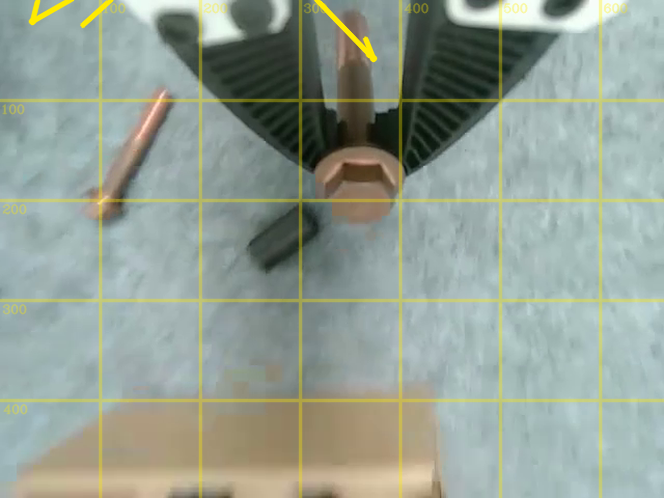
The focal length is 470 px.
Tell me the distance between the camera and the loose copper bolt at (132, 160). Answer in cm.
24.6 cm

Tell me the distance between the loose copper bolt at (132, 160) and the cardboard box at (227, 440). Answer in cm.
14.9 cm

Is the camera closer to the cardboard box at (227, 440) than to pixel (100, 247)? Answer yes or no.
yes

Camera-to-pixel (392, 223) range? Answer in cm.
23.3 cm

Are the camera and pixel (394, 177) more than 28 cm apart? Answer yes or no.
no

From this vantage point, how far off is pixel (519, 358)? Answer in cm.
23.1 cm

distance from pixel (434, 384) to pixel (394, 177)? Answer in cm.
15.4 cm

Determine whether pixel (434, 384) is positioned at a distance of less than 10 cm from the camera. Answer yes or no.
no

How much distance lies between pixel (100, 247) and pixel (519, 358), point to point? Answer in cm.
23.4 cm

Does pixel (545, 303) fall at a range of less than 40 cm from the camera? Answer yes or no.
yes

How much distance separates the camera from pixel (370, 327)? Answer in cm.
24.4 cm

